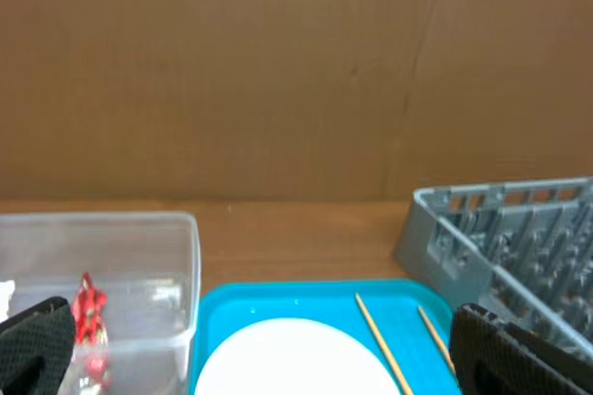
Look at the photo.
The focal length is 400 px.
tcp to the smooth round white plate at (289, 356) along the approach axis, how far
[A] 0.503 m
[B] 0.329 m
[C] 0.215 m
C
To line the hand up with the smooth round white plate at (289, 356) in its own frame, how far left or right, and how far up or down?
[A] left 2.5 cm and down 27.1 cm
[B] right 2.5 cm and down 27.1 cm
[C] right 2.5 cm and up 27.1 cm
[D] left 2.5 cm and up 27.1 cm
B
